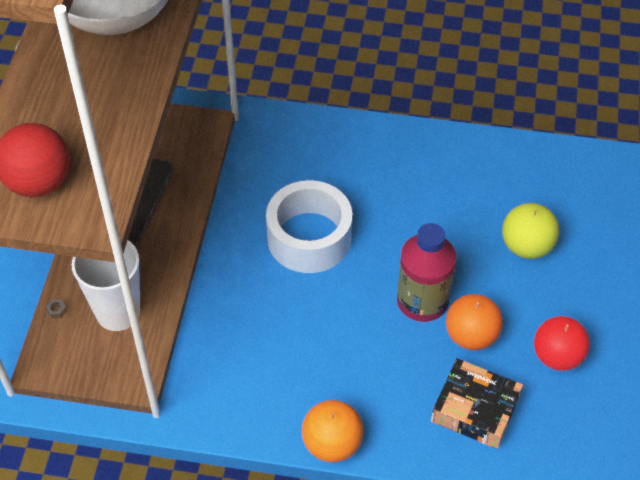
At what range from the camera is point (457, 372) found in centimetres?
130.8

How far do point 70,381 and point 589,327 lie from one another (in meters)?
0.588

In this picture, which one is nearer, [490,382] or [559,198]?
[490,382]

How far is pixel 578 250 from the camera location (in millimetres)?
1440

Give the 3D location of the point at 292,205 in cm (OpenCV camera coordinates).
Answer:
(-3.3, -4.2, 144.9)

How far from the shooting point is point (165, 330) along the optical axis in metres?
1.357

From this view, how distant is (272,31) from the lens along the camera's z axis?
9.469 ft

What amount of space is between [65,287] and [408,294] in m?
0.396

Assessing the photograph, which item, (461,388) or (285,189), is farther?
(285,189)

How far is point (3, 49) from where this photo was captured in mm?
2851

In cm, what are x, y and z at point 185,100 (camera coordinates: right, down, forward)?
(-17.6, -18.3, 157.8)

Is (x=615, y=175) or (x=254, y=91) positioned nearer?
(x=615, y=175)

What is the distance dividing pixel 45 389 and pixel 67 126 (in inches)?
12.76

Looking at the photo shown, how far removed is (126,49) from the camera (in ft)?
3.955

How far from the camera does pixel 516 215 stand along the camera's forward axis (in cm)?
140.0

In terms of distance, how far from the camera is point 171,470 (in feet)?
7.309

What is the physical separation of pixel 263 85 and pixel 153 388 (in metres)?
1.609
